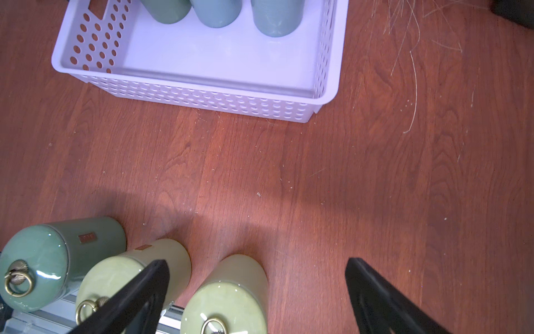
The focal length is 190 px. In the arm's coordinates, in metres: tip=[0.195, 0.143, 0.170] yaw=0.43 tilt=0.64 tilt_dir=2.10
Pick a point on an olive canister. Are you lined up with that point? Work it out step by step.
Olive canister: pixel (49, 255)
Where the gripper would land if lowered vertically: (269, 227)
Offset right in the image ≈ -0.217 m
Offset up in the image ≈ -0.019 m
Image right, in the arm's axes = (cos(yaw), sin(yaw)) = (cos(0.43), sin(0.43)) = (0.909, 0.417)
Image up, in the arm's axes = (-sin(yaw), cos(yaw)) = (-0.417, 0.909)
Move = offset right × image right + offset up × image up = -0.217 × (0.909, 0.417) + (-0.019) × (-0.417, 0.909) = (-0.189, -0.108) m
New position = tip + move = (0.195, 0.143) + (-0.189, -0.108) = (0.006, 0.035) m
Distance to move = √((-0.189)² + (-0.108)²) = 0.218 m
Lined up (within 0.02 m)? 0.218 ≥ 0.02, so no
